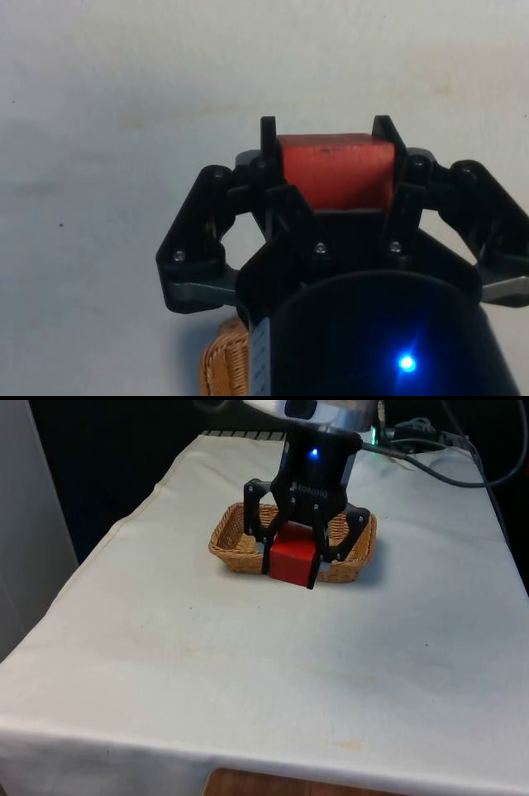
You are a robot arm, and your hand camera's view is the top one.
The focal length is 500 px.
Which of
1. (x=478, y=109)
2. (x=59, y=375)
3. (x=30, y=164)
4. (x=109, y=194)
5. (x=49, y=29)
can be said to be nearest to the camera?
(x=49, y=29)

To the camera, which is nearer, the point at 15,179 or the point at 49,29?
the point at 49,29

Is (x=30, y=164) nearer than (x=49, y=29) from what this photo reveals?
No

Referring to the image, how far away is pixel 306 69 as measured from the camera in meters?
0.426

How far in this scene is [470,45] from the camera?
448mm

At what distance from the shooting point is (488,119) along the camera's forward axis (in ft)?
1.600

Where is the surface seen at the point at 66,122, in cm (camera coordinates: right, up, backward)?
(-16.0, 6.8, -40.6)

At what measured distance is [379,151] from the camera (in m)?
0.192

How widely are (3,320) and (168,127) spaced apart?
0.248 meters

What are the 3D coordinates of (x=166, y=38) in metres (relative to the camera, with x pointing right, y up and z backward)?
(-0.077, 0.131, -0.391)

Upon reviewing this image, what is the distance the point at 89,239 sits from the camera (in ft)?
1.507

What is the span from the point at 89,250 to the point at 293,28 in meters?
0.268

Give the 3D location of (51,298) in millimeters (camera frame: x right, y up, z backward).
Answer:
(-203, -86, -480)

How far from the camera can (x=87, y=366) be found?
527mm

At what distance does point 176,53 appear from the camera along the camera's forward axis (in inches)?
15.70

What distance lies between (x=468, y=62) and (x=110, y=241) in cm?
36.2

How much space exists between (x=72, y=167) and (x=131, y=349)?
212 millimetres

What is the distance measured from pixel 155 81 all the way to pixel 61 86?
0.232 ft

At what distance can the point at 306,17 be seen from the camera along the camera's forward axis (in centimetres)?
40.7

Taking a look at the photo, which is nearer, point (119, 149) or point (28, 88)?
point (28, 88)

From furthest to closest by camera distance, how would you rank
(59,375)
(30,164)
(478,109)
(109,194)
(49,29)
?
(59,375) → (478,109) → (109,194) → (30,164) → (49,29)

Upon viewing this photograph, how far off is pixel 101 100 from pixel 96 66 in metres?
0.027

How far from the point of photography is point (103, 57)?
1.275 ft
